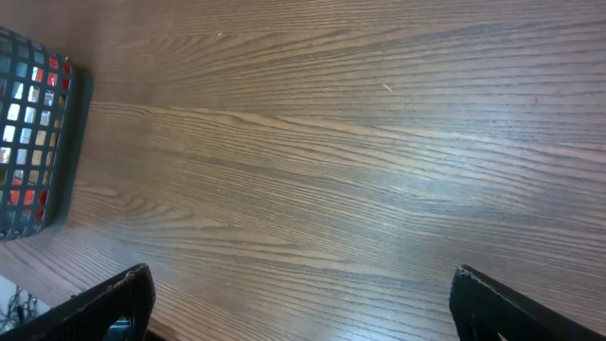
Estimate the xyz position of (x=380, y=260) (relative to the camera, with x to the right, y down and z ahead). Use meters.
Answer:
(0.092, 0.106, 0.354)

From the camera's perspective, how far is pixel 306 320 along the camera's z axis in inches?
15.19

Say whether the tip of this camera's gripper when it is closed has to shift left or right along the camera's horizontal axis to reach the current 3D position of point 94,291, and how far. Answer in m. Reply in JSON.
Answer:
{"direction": "left", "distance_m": 0.049}

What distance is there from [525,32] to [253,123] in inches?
13.20

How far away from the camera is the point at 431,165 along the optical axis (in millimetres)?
339

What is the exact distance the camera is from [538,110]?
30.1cm

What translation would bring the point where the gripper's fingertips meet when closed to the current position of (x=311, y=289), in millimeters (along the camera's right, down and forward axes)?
(15, 117, 291)

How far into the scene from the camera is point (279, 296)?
40.4 centimetres

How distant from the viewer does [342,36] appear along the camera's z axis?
1.300 ft

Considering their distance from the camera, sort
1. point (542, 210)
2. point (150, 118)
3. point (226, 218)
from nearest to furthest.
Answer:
point (542, 210) → point (226, 218) → point (150, 118)

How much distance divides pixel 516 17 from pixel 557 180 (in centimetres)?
17.1

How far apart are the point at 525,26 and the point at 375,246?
0.280 metres

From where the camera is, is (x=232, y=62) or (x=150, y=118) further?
(x=150, y=118)

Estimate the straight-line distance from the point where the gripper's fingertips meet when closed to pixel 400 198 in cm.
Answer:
28.0

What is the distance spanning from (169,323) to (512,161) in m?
0.521

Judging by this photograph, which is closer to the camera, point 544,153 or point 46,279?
point 544,153

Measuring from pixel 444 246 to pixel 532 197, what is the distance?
9.6cm

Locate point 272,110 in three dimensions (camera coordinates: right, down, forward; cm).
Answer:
(-3.9, -8.2, 43.2)

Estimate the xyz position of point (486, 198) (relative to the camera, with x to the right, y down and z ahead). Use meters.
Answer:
(0.192, 0.030, 0.314)

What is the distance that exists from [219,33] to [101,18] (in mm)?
327

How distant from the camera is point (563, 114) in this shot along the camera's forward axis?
0.959ft

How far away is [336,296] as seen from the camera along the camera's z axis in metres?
0.372

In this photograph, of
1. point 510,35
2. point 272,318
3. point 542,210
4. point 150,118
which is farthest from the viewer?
point 150,118

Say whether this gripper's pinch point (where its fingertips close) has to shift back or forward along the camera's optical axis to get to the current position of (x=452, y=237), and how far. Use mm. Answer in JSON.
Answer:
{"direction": "forward", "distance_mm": 229}

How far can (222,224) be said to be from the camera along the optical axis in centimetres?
45.3

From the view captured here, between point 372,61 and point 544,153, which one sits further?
point 372,61

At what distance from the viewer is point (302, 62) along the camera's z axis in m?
0.418
